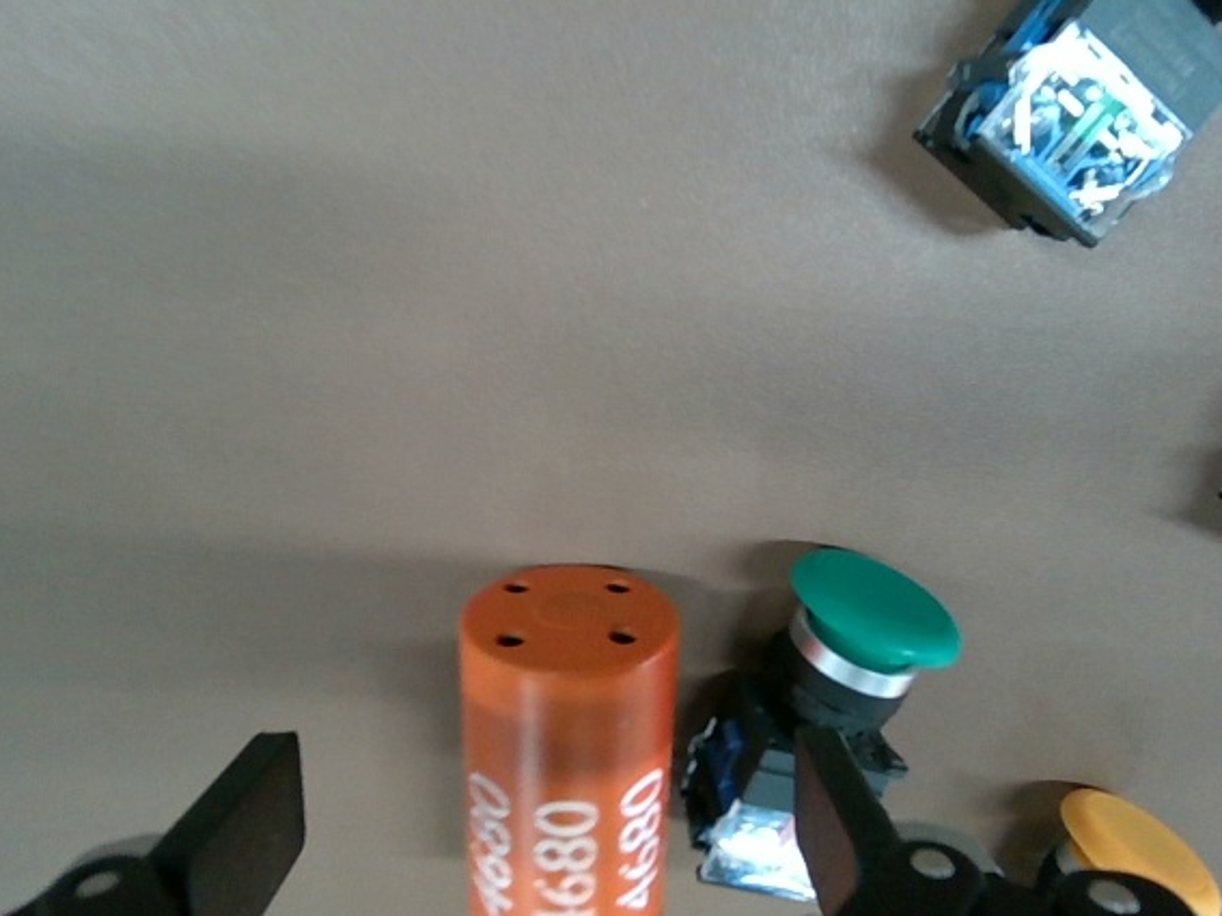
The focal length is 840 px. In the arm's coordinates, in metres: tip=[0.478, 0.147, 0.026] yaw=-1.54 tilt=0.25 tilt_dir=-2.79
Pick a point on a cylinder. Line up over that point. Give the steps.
Cylinder: pixel (567, 759)
Going straight down, the gripper lands at: (553, 747)
Gap right in the picture ~ 0.003 m
Gap up in the picture ~ -0.001 m
Picture right, in the arm's axes = (cos(yaw), sin(yaw)) = (cos(-1.54), sin(-1.54)) = (0.031, -1.000)
Picture up, in the arm's axes = (-sin(yaw), cos(yaw)) = (1.000, 0.031)
Move = gap right * picture right + gap up * picture up = 0.003 * (0.031, -1.000) + (-0.001) * (1.000, 0.031) = (-0.001, -0.003) m
Target = tip + move = (0.478, 0.147) + (-0.001, -0.003) = (0.477, 0.144) m
Distance to move = sqrt((-0.001)**2 + (-0.003)**2) = 0.003 m
Already lined up (within 0.02 m)? 0.003 < 0.02, so yes
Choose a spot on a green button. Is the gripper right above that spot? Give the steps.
Green button: pixel (869, 639)
Going straight down, the gripper lands at: (553, 747)
Gap right in the picture ~ 0.066 m
Gap up in the picture ~ 0.015 m
Picture right, in the arm's axes = (cos(yaw), sin(yaw)) = (cos(-1.54), sin(-1.54)) = (0.031, -1.000)
Picture up, in the arm's axes = (-sin(yaw), cos(yaw)) = (1.000, 0.031)
Move = gap right * picture right + gap up * picture up = 0.066 * (0.031, -1.000) + 0.015 * (1.000, 0.031) = (0.017, -0.066) m
Target = tip + move = (0.478, 0.147) + (0.017, -0.066) = (0.495, 0.081) m
Distance to move = sqrt(0.017**2 + (-0.066)**2) = 0.068 m
Lined up (within 0.02 m)? 0.068 >= 0.02, so no
